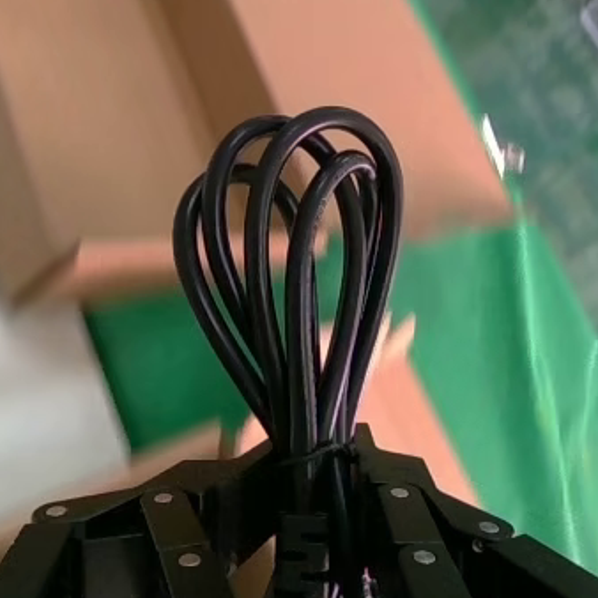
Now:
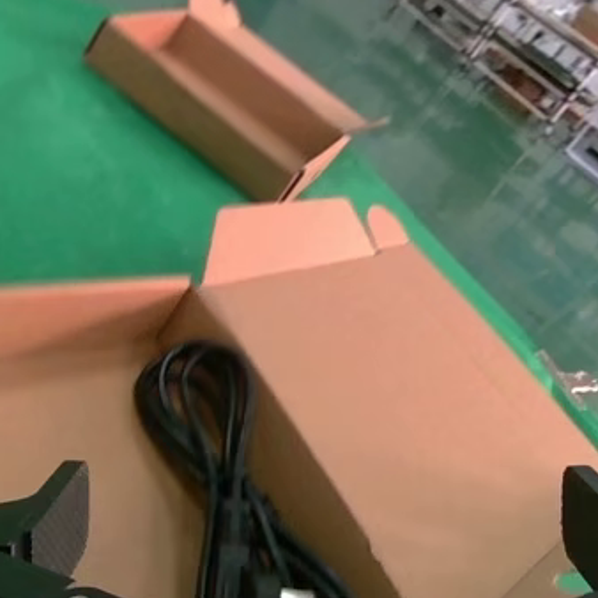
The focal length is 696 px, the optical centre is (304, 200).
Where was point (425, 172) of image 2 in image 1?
out of view
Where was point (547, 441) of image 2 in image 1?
[461, 151]
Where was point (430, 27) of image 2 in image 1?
out of view
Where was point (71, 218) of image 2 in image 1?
out of view
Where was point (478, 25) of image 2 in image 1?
out of view
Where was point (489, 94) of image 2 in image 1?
out of view
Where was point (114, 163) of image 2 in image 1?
out of view
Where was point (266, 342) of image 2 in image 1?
out of view
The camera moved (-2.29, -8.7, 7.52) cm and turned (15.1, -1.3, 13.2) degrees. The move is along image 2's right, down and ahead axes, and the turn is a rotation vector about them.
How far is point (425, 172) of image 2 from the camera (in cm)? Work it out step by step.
Match in image 1: out of view, so can't triangulate
Depth: about 325.8 cm
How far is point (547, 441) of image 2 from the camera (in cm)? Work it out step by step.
Match in image 1: (461, 151)
Lens distortion: small
Corrected for the turn = (461, 151) rotated by (-15.1, 1.3, -13.2) degrees = (485, 297)
Disparity in y = 297 - 441 = -144 px
Pixels from centre = 297 - 200 = 97 px
Depth = (focal length * move down - pixels from centre * move ahead) / disparity = (696 * (-8.7) - 97 * 7.52) / (-144) = (-6055.2 - 729.44) / (-144) = -6784.64 / (-144) = 47.1 cm
